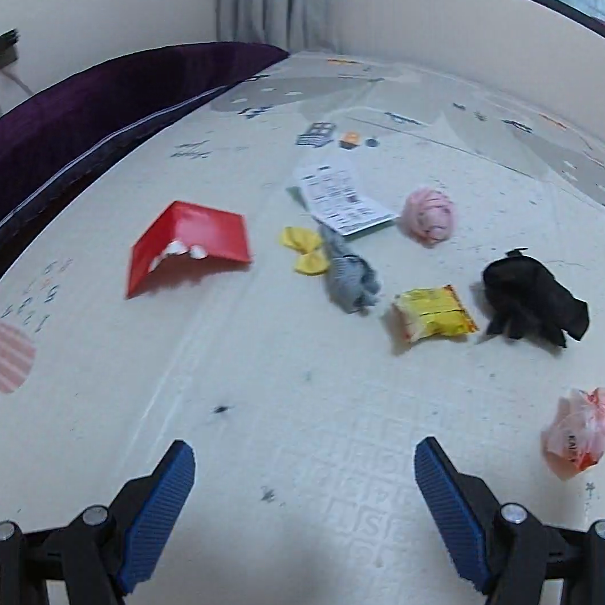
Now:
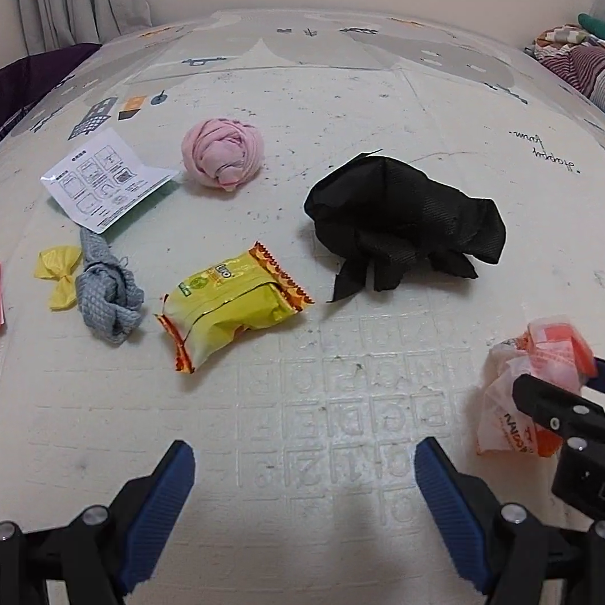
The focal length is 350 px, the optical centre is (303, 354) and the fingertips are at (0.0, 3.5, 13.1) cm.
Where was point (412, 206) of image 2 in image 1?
[543, 293]
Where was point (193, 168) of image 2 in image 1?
[411, 217]
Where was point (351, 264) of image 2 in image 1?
[500, 316]
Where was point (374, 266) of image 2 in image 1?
[511, 322]
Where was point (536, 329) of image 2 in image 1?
[601, 394]
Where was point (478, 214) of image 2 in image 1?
[576, 309]
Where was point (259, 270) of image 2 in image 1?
[452, 301]
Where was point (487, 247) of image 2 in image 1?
[576, 329]
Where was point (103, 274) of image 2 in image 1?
[358, 264]
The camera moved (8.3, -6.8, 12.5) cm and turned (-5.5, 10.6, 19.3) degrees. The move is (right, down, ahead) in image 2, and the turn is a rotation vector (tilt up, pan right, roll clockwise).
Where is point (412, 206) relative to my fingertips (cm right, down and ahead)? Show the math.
Match in image 1: (543, 293)
Lens distortion: too large to triangulate
Depth ≈ 18.0 cm
Right of the camera ≈ 6.2 cm
Down from the camera ≈ -8.4 cm
Offset = (right, down, depth) − fingertips = (6.2, -8.4, 18.0) − (0.0, 3.5, 13.1) = (6.2, -11.9, 4.9) cm
Between the fingers? no
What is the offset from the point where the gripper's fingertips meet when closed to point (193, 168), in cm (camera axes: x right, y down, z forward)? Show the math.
Match in image 1: (411, 217)
Lens distortion: too large to triangulate
Depth ≈ 24.0 cm
Right of the camera ≈ -8.8 cm
Down from the camera ≈ -14.8 cm
Offset = (right, down, depth) − fingertips = (-8.8, -14.8, 24.0) − (0.0, 3.5, 13.1) = (-8.8, -18.3, 10.9) cm
Between the fingers? no
